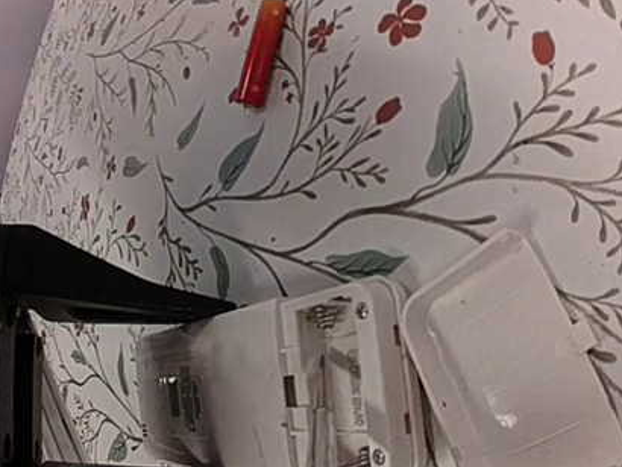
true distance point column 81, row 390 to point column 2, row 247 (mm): 200
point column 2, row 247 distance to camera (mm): 135
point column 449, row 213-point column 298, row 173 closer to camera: point column 449, row 213
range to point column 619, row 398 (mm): 91
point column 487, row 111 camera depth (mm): 123
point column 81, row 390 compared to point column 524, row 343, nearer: point column 524, row 343
